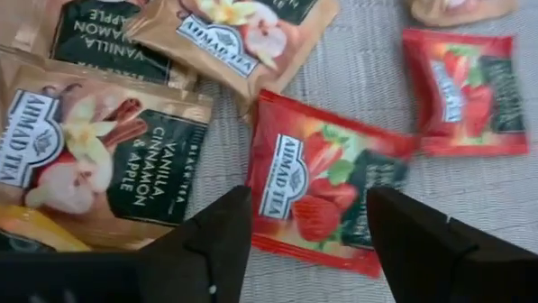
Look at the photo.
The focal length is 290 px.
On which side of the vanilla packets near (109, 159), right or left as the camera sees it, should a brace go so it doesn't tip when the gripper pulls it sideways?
right

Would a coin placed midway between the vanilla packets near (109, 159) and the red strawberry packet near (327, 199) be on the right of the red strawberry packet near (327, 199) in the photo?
no

